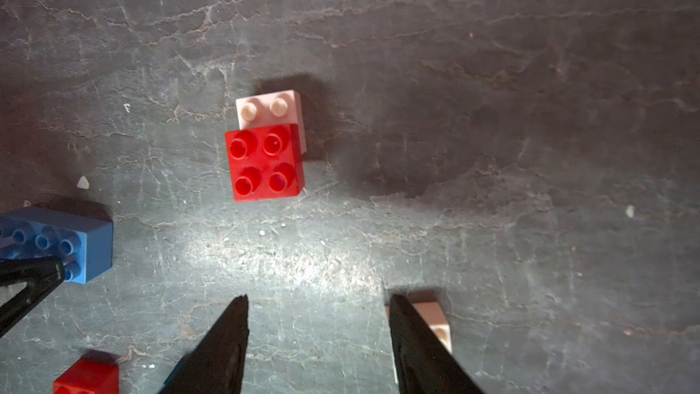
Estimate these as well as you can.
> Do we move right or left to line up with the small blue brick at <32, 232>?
left
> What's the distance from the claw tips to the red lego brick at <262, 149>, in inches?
2.7 in
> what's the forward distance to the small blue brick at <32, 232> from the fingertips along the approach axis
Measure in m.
0.067 m
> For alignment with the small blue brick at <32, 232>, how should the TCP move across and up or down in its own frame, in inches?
left: 7.0 in, down: 0.9 in
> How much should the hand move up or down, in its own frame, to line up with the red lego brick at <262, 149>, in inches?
up: 1.5 in
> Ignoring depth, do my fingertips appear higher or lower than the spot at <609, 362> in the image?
higher
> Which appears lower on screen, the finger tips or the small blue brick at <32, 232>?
the finger tips
